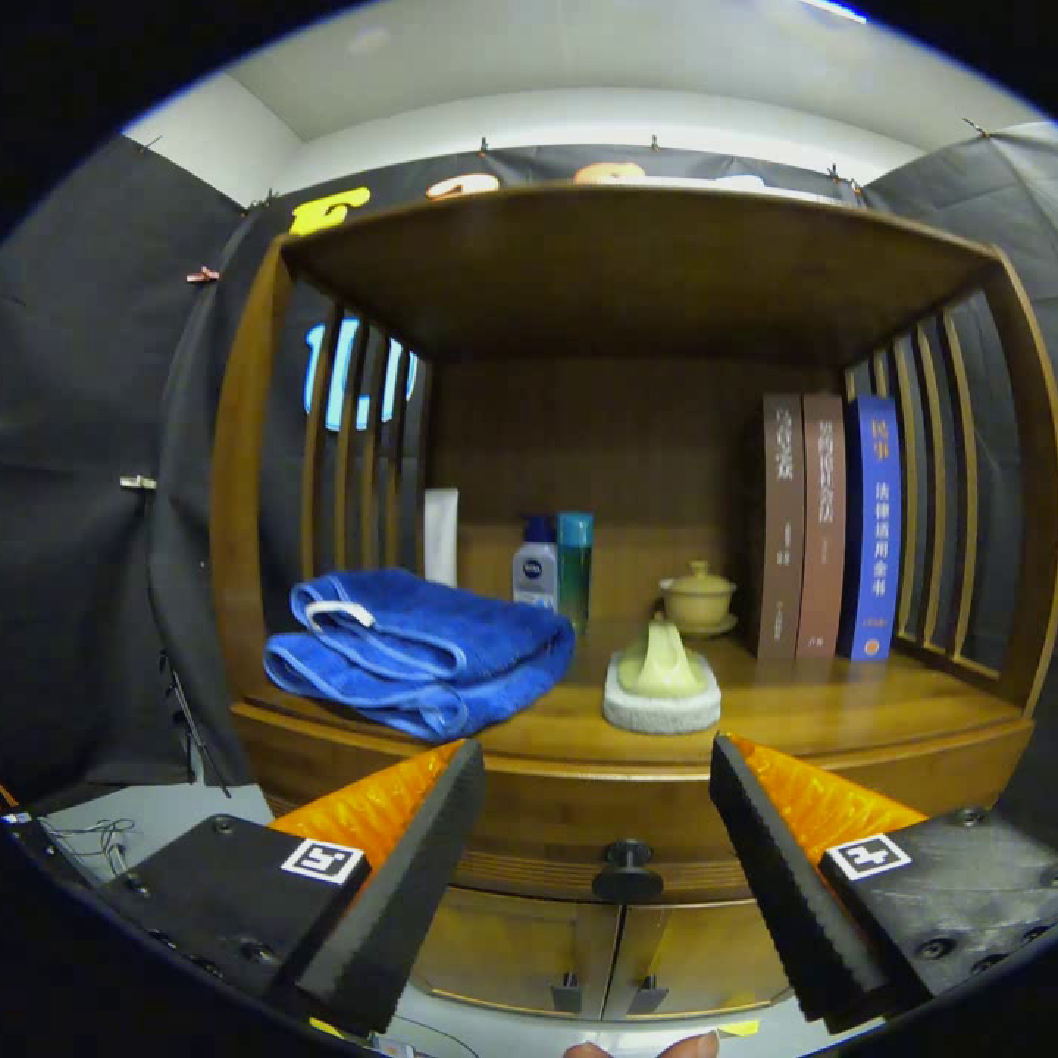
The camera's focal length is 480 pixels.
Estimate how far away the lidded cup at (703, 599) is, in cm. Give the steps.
Real size ≈ 7.5 cm
Opposite edges: (660, 599), (732, 599)
Size in the image = 732 - 660 = 72 px
Depth = focal length · real size / size in the image = 480 · 7.5 / 72 = 50.0 cm
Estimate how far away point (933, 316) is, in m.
0.315
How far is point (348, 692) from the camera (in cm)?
24.5
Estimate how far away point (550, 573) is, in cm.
52.3
